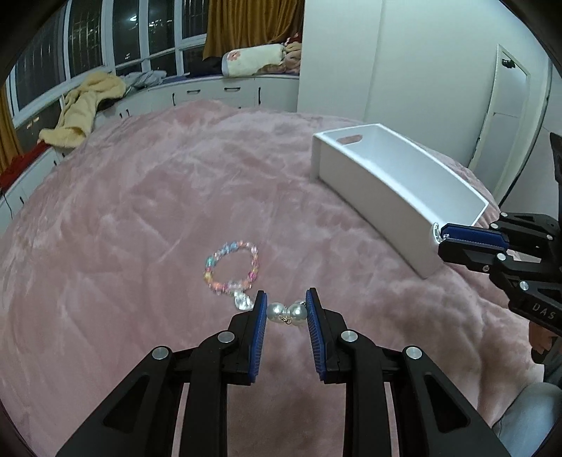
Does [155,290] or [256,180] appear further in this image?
[256,180]

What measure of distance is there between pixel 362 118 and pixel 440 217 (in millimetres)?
934

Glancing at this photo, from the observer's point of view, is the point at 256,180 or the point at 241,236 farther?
the point at 256,180

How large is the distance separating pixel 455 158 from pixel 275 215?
1.496 meters

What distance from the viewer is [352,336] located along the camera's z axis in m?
0.076

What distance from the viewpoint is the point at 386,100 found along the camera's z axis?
0.945 m

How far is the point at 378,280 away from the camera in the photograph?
10.32 inches

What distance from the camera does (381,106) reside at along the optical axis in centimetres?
98.4

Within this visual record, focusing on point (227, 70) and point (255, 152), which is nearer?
point (255, 152)

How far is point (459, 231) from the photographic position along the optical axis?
11.9 centimetres

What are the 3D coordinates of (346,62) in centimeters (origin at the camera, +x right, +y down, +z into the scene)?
(32.3, -91.5, 77.7)

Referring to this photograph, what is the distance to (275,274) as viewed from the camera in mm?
268

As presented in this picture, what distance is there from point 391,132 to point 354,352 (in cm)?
44.5

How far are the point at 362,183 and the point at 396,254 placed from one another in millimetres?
119

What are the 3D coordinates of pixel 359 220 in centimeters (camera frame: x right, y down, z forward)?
(12.5, -3.4, 33.5)

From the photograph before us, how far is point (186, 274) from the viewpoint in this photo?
0.253 metres

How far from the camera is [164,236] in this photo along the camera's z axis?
0.928 feet
